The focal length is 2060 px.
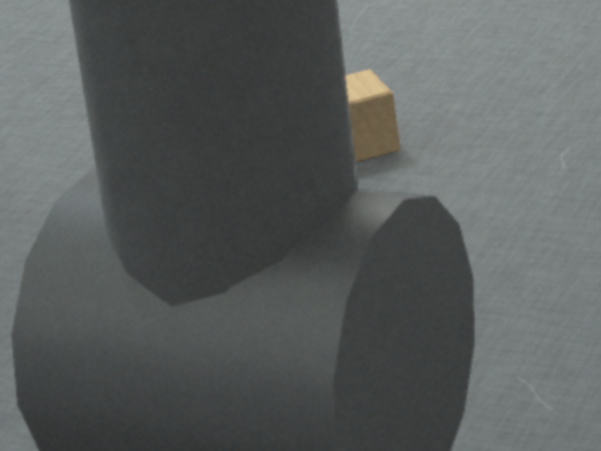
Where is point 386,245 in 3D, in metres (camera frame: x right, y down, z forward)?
(0.023, 0.005, 0.558)

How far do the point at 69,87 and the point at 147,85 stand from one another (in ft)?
1.81

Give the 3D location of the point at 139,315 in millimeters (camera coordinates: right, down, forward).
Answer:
(-44, 25, 566)

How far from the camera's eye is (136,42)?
0.53m

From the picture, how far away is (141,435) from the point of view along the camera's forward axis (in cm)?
57.4

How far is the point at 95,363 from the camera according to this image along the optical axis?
22.54 inches

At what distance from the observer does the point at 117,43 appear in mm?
535

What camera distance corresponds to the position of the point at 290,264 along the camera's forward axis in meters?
0.55

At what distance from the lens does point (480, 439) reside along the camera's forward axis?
0.74 meters

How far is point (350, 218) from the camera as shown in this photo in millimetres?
560

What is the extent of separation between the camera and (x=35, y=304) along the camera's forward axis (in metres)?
0.58

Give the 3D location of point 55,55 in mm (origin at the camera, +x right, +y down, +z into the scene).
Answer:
(-133, -93, 1123)

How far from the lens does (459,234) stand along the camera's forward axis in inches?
23.69
